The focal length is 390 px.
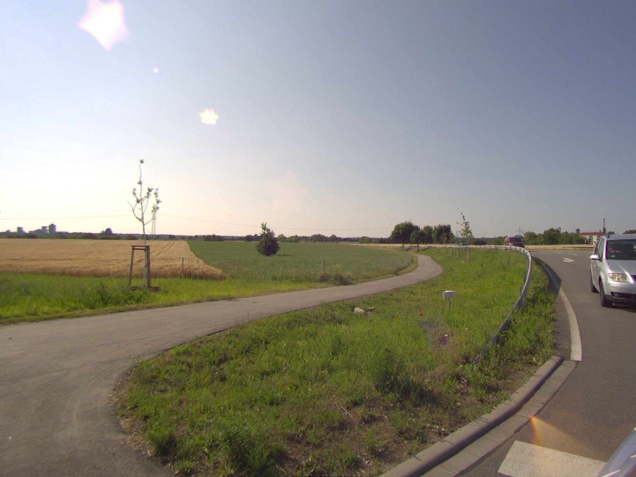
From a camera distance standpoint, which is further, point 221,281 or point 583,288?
point 221,281

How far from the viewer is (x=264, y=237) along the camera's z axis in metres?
80.0

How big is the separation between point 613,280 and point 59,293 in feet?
50.7

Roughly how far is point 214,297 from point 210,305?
68.6 inches

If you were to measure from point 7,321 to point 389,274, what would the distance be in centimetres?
2581

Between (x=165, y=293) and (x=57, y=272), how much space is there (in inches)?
473

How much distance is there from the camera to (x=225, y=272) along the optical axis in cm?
2289

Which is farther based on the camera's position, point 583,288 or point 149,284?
point 149,284

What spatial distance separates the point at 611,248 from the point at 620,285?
3.09 metres

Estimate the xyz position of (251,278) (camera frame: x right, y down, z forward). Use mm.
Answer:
(-3623, 2078, 21677)

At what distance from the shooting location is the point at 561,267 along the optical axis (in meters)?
19.0

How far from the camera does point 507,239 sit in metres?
40.7

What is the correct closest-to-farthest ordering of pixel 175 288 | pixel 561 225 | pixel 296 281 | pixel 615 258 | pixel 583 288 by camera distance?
pixel 615 258 < pixel 583 288 < pixel 175 288 < pixel 296 281 < pixel 561 225

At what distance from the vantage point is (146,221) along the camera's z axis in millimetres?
15896

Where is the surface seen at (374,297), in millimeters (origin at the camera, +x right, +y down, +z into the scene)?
(2044, 2046, 14308)

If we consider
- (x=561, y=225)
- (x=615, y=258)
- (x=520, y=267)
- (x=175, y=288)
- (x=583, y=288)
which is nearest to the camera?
(x=615, y=258)

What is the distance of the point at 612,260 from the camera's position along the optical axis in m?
8.79

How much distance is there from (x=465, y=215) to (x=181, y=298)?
4263cm

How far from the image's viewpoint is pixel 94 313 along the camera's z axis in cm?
1013

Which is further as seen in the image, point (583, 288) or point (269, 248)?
point (269, 248)

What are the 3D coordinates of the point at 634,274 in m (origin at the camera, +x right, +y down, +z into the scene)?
(6.61, 0.71, 8.04)

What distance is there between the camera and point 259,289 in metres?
16.2

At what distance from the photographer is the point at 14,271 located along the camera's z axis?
77.4ft
